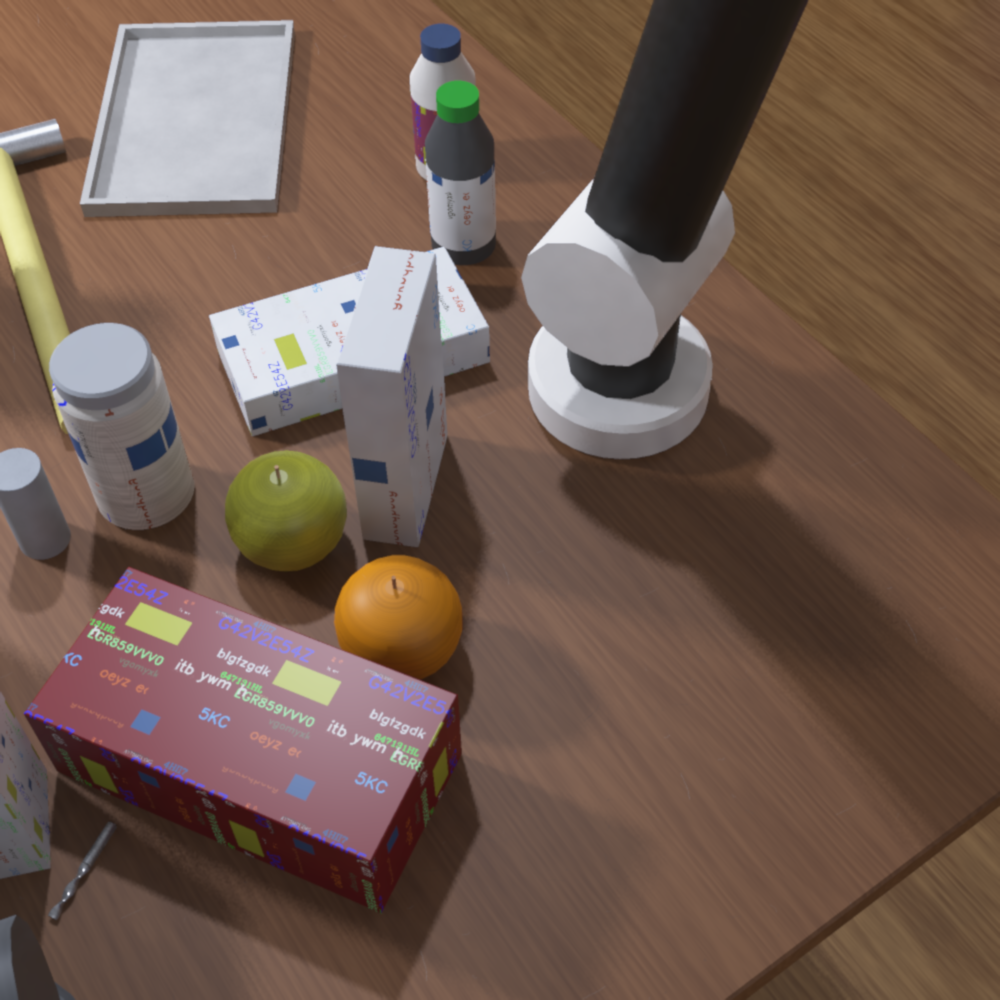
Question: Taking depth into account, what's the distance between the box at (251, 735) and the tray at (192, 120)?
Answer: 61.9 cm.

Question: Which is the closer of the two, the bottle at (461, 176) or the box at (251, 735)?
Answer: The box.

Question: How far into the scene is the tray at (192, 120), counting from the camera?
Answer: 119.4 cm.

